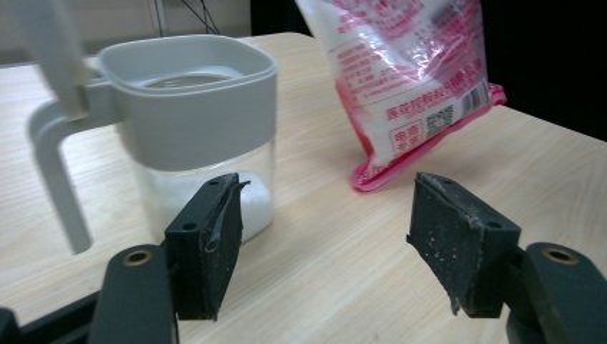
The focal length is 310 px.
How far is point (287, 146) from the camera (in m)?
0.285
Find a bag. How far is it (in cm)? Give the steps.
Position in the image: (408, 70)
Endpoints: (338, 94), (485, 50)
Size in pixels = sqrt((485 - 338)**2 + (94 - 50)**2) = 153 px
True size ~ 11.7 cm
Depth = focal length * true size / size in pixels = 310 * 11.7 / 153 = 23.7 cm
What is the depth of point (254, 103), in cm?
13.8
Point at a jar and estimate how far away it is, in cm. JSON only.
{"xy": [193, 108], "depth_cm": 12.2}
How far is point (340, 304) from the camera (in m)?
0.164
